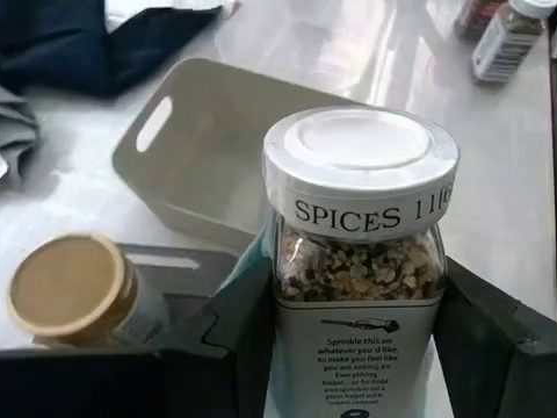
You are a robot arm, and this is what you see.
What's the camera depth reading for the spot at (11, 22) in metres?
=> 0.436m
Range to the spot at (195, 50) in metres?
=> 0.467m
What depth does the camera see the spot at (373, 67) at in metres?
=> 0.460m
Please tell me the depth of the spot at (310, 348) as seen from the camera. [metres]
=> 0.088m
